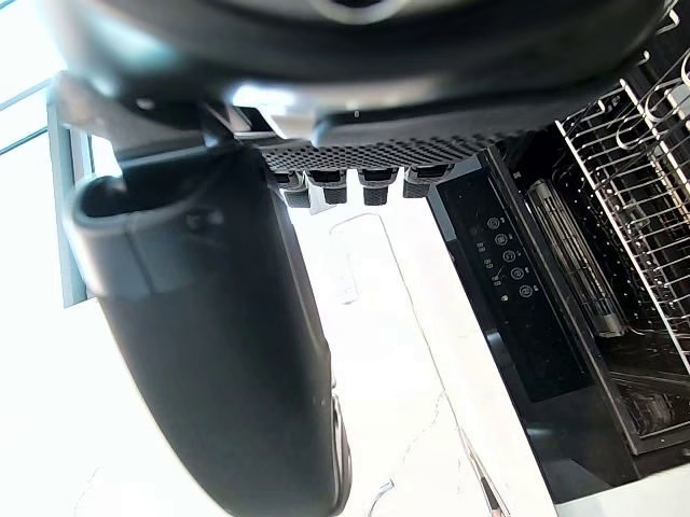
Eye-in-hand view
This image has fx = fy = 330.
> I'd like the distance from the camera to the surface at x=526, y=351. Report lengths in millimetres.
399 mm
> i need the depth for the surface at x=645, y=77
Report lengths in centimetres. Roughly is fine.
41 cm
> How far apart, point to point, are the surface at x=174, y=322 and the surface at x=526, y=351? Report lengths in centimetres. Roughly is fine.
44 cm
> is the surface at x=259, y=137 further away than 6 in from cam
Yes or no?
no
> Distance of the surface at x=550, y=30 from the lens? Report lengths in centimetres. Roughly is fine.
4 cm
